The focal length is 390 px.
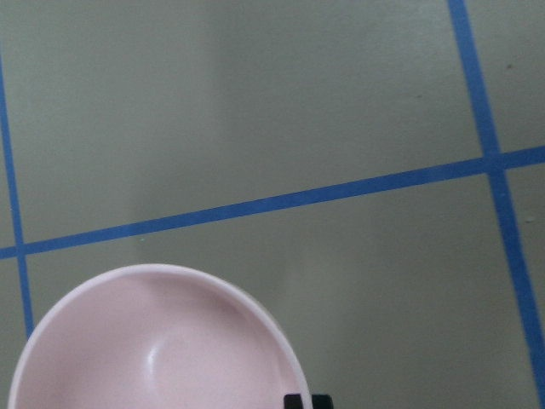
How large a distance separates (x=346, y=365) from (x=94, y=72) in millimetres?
307

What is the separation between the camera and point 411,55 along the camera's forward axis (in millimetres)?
258

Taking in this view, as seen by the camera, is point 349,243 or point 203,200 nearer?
point 349,243

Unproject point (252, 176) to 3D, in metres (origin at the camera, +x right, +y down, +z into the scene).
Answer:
(-0.015, -0.019, 0.289)

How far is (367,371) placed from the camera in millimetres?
261

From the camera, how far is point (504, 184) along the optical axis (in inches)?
9.41

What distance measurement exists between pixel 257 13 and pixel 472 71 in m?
0.155

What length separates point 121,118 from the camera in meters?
0.326

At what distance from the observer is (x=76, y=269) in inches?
13.21

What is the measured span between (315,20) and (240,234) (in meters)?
0.163

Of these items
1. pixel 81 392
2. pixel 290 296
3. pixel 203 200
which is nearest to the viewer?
pixel 81 392

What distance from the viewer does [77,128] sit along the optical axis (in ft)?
1.113

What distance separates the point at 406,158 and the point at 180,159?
0.167 metres

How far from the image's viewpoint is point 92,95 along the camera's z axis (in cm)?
33.5

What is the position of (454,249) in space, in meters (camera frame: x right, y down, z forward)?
(0.114, 0.029, 0.247)

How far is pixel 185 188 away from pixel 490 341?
0.763 ft

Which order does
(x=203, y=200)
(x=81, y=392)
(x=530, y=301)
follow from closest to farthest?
(x=81, y=392) → (x=530, y=301) → (x=203, y=200)

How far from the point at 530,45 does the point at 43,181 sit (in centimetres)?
38.4

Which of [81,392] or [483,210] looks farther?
[483,210]

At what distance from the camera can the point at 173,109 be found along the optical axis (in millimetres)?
311

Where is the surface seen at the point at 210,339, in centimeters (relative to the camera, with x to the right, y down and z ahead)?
(-3.1, 6.8, 19.7)

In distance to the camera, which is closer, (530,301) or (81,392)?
(81,392)

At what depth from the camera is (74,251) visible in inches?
13.26
